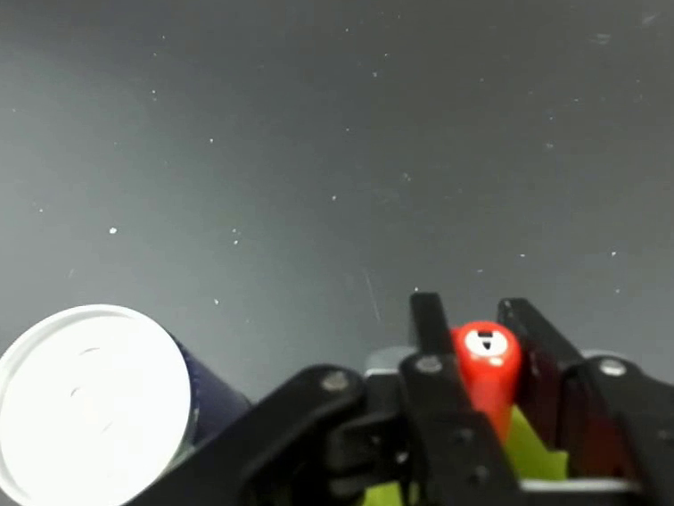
Tell me by how much point (459, 6) is farther from the camera than the marker at pixel (489, 368). 18.9 centimeters
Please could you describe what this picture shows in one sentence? The picture shows a close view of a black gripper grasping a slim object with a red end over a dark grey surface dotted with white specks, with a round, white-topped container to the left.
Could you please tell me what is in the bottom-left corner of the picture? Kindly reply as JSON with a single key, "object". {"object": "a cylindrical container with a round white top and a dark side"}
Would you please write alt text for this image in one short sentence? A black robotic gripper holds a red-ended object above a speckled dark grey surface, near a white-topped container.
